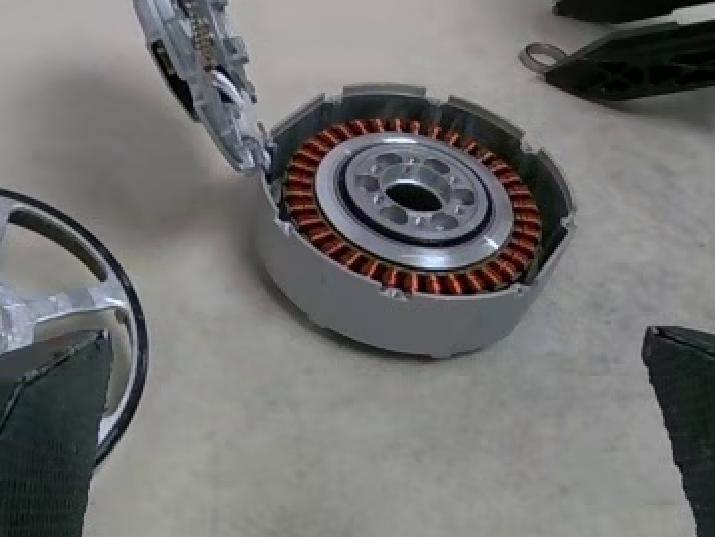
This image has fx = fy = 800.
Q: Figure out whether the spot at (219, 192) or the spot at (193, 318) is nearer the camera. Answer in a sentence.
A: The nearer one is the spot at (193, 318).
Q: Along the viewing direction, how far away is the spot at (113, 503)? [cm] A rough figure will do. Answer in a sentence.
A: The camera is 17 cm from the spot at (113, 503).
Q: Please compute the straight-line distance between the motor housing @ (416, 214) and the spot at (657, 290). [cm] A rough figure will do. Answer in a sentence.
A: I'd say 8 cm.
Q: how far away is the motor housing @ (416, 214) from the camera in this shot
[cm] A rough figure will do. Tell me briefly.
A: Estimated at 22 cm.
